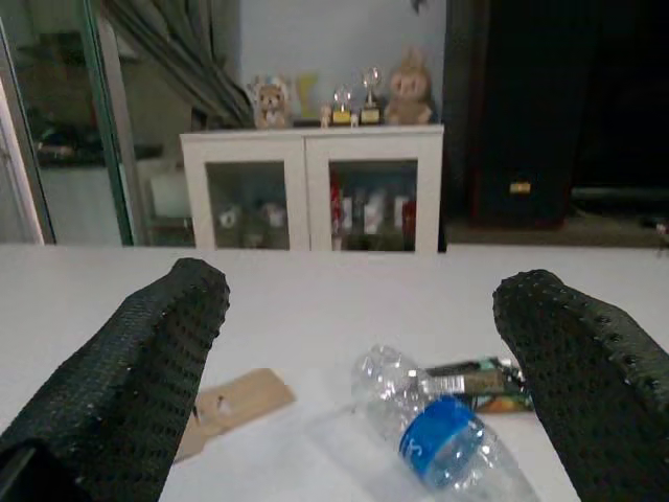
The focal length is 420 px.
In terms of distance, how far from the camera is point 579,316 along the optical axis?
7.4 cm

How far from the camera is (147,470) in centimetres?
6.6

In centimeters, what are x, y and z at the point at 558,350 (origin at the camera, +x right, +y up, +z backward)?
(4.3, -2.0, -7.9)

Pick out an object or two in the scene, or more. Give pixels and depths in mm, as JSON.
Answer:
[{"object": "dark wrapper", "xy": [477, 382], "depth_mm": 308}, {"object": "crushed plastic bottle", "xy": [429, 435], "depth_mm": 241}]

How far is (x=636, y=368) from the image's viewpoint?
0.062 meters

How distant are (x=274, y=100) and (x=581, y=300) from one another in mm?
1290

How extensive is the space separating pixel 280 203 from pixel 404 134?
37.0 cm

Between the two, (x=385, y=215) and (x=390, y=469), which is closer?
(x=390, y=469)

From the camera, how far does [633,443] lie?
0.061m

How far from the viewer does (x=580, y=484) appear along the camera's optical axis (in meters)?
0.074

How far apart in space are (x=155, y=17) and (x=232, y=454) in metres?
1.396

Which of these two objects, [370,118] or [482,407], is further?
[370,118]

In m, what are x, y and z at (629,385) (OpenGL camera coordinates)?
(0.043, -0.020, -0.061)

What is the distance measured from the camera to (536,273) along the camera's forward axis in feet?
0.312

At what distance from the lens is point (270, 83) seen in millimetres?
1256

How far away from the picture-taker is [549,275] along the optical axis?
9.3 cm

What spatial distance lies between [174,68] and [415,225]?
912 millimetres

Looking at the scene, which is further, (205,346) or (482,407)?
(482,407)
